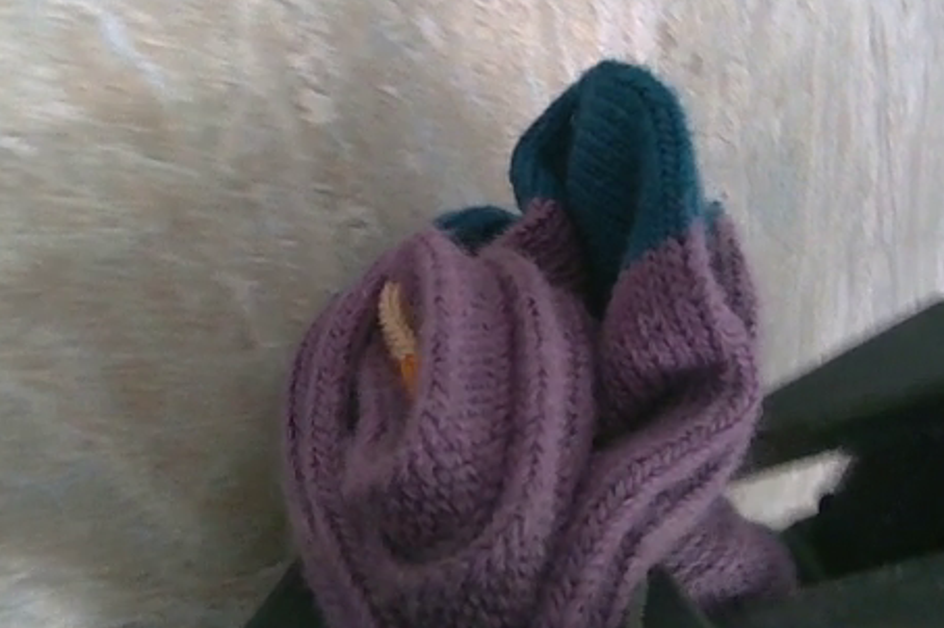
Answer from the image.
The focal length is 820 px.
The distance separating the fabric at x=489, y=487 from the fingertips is 1.2 inches.
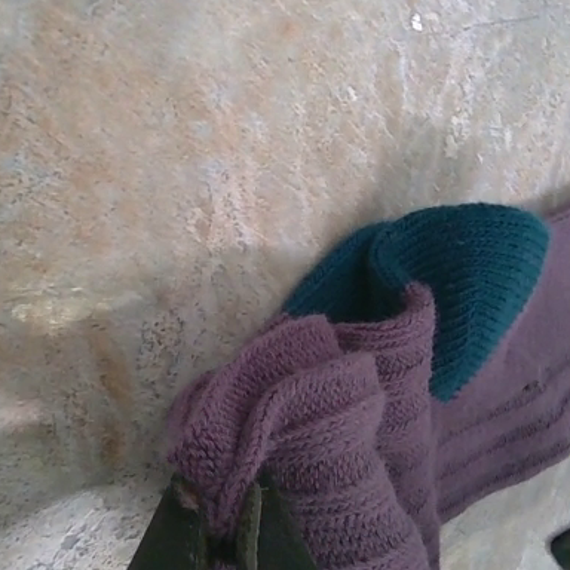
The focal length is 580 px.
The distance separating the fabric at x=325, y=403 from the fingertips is 0.9 inches.
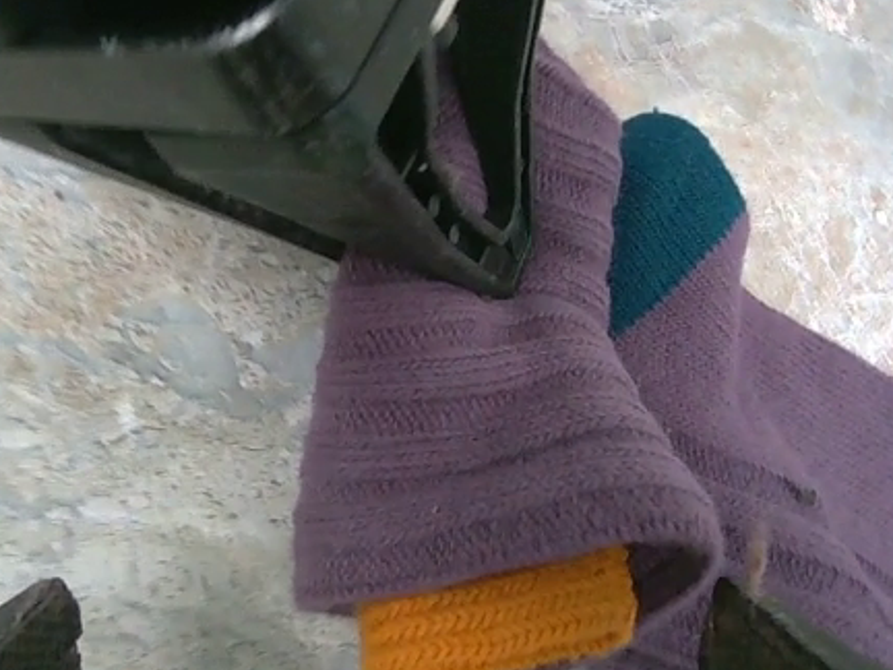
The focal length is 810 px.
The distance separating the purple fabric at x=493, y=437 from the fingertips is 1.2 inches.
